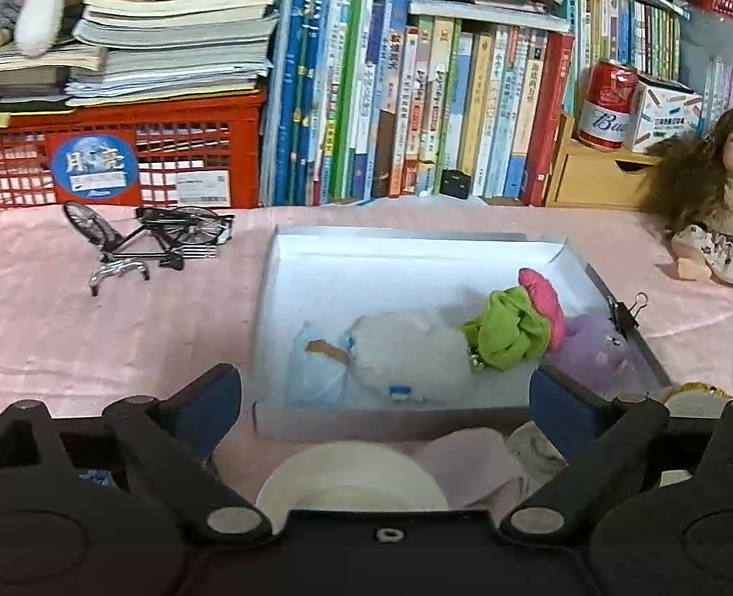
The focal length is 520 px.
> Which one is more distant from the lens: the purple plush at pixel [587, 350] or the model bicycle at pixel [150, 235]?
model bicycle
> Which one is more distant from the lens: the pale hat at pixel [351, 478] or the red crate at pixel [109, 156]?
red crate
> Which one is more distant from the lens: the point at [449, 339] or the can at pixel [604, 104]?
can at pixel [604, 104]
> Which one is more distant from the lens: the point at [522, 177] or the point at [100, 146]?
point at [522, 177]
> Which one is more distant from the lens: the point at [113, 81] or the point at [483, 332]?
point at [113, 81]
